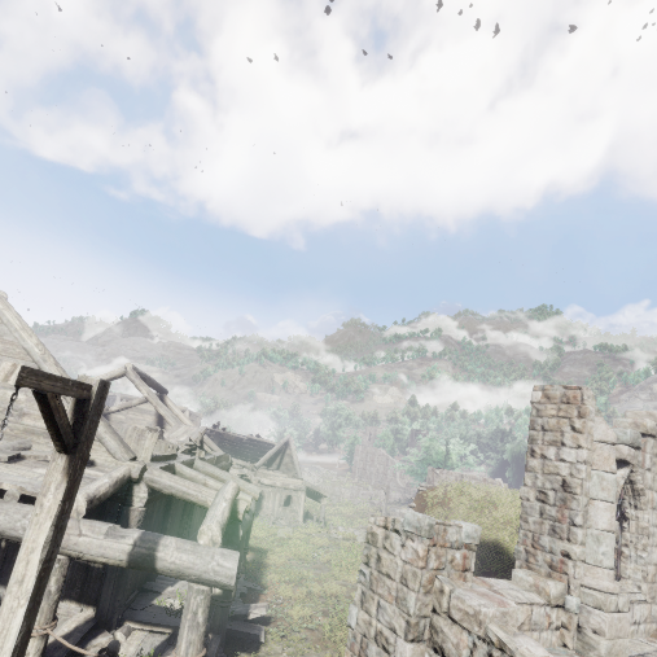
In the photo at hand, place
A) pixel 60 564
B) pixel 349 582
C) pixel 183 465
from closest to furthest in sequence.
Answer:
pixel 60 564 → pixel 183 465 → pixel 349 582

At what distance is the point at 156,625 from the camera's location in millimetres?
7970

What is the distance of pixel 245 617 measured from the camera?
353 inches

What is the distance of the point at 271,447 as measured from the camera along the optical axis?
36436mm

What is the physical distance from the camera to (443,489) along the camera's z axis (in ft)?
60.2

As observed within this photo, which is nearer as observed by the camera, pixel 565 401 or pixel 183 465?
pixel 565 401

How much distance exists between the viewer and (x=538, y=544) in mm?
9270

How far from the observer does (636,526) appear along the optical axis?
11.3 metres

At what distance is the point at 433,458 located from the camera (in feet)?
165

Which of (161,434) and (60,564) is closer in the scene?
(60,564)

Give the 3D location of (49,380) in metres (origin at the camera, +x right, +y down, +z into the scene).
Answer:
(-2.81, 0.54, 3.96)

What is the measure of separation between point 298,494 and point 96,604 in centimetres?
2461

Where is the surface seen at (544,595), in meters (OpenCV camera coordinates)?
(4.35, 5.45, 8.33)

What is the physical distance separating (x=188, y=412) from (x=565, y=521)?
2852 centimetres

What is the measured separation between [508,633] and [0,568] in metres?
9.44

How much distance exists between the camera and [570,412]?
32.1ft

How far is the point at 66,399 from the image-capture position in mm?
8965

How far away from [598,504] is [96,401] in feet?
32.7

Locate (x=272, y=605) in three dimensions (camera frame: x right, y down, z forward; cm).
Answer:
(-152, 753, 1059)

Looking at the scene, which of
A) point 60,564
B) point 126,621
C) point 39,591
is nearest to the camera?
point 39,591

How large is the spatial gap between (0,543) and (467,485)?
16969 mm

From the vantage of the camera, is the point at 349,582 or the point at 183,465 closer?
the point at 183,465

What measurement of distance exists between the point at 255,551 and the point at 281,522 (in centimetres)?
1456
